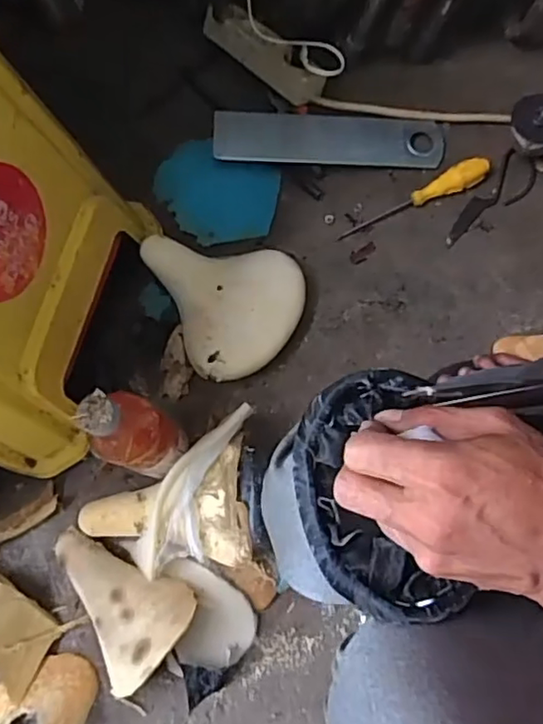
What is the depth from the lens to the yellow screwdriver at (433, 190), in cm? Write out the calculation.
Edge pixels: (337, 239), (490, 162)
True size parallel to the image plane ≈ 22.5 cm
Size in the image = √((490 - 337)² + (239 - 162)²) = 171 px
Focal length ≈ 600 px
Distance = focal length · true size / size in the image = 600 · 22.5 / 171 = 78.9 cm
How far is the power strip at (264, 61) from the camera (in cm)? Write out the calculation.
Edge pixels: (208, 10), (318, 97)
True size parallel to the image plane ≈ 19.3 cm
Size in the image = √((318 - 208)² + (97 - 10)²) = 140 px
Distance = focal length · true size / size in the image = 600 · 19.3 / 140 = 82.7 cm
